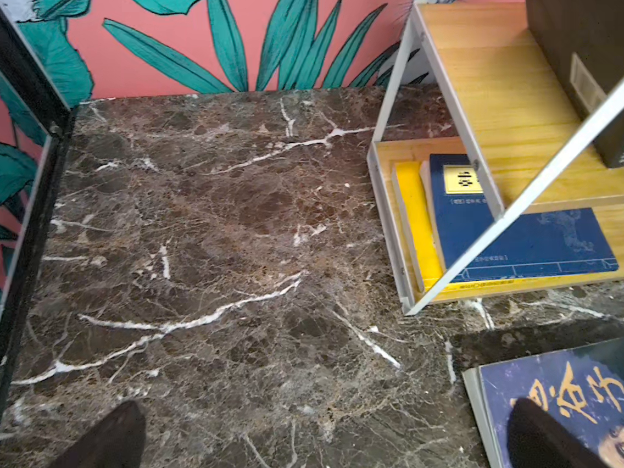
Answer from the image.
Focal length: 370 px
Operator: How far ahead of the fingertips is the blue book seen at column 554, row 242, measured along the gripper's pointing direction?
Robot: Looks like 26.9 centimetres.
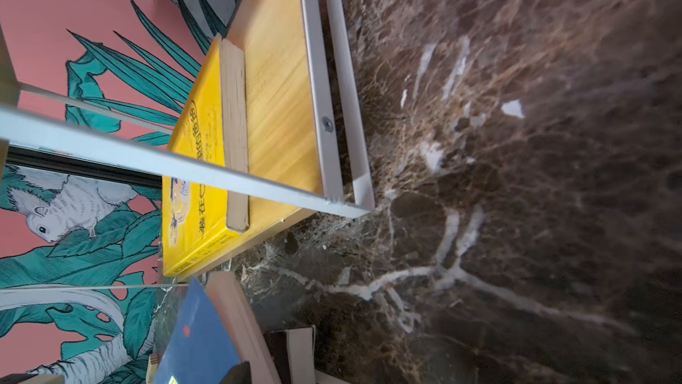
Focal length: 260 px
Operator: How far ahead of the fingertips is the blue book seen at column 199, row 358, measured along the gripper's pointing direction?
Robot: Looks like 4.0 centimetres.
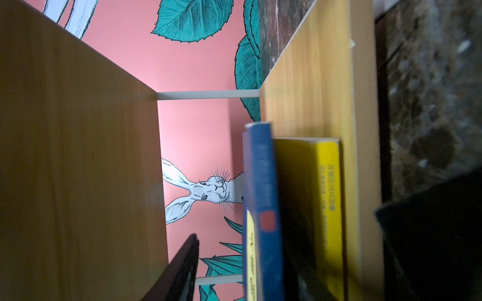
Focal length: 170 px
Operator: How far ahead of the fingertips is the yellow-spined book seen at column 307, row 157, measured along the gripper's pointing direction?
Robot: Looks like 1.4 centimetres.
